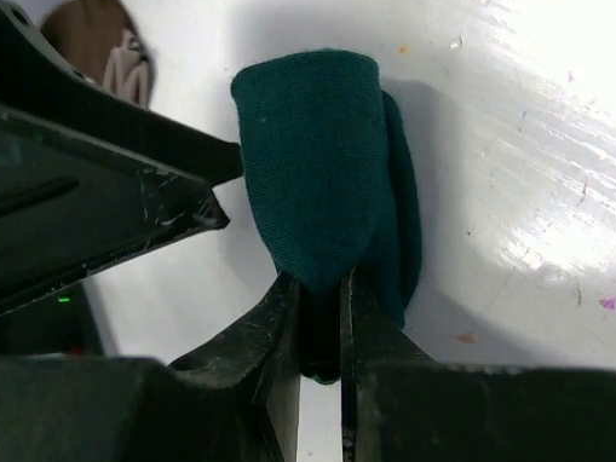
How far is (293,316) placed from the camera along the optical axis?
0.100 meters

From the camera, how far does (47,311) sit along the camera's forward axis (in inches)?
18.41

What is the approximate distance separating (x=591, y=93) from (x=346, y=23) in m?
0.097

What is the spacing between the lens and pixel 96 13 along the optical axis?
418mm

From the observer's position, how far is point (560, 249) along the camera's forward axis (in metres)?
0.112

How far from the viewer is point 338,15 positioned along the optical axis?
0.580 feet

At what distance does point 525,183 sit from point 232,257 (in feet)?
0.533

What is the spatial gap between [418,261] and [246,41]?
0.487 feet

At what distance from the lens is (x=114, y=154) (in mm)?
124

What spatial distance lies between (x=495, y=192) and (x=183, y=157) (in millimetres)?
131

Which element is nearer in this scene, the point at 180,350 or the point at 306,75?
the point at 306,75

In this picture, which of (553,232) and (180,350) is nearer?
(553,232)

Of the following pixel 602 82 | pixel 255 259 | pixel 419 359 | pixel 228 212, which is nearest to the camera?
pixel 419 359

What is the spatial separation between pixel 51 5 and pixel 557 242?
25.78 inches

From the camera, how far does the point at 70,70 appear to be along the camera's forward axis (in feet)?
0.663

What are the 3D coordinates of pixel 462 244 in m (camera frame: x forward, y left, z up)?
(0.135, -0.045, -0.004)

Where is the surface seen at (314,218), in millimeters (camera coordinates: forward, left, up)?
(126, -2, 3)

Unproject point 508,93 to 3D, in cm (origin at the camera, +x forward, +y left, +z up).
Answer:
(12.2, -5.3, 3.7)

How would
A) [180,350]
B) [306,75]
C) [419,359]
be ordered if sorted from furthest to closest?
1. [180,350]
2. [306,75]
3. [419,359]

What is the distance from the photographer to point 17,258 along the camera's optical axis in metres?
0.127

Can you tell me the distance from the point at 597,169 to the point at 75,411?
112 mm

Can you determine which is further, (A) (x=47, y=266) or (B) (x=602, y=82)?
(A) (x=47, y=266)

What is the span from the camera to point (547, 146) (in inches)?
4.48
